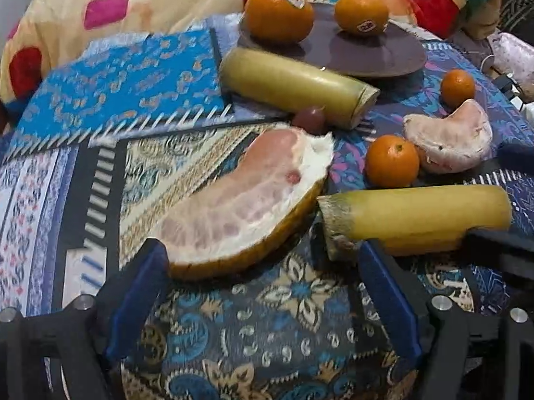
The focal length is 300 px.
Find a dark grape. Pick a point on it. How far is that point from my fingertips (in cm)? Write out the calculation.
Where the fingertips would meet: at (263, 242), depth ≈ 13.1 cm
Dark grape: at (309, 119), depth ≈ 18.2 cm
Forward = object depth - fingertip depth = 18.2 - 13.1 = 5.1 cm
Right of the fingertips ≈ 2.9 cm
Down from the fingertips ≈ -6.3 cm
Distance = √(forward² + right² + down²) = √(5.1² + 2.9² + (-6.3)²) = 8.6 cm
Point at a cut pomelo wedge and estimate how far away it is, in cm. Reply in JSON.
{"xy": [249, 196], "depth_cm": 13.7}
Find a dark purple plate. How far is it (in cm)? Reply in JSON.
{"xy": [360, 54], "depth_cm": 27.2}
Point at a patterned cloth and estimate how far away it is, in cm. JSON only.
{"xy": [264, 359], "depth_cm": 10.3}
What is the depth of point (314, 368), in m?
0.100
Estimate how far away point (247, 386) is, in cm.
9.5
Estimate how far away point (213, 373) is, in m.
0.098
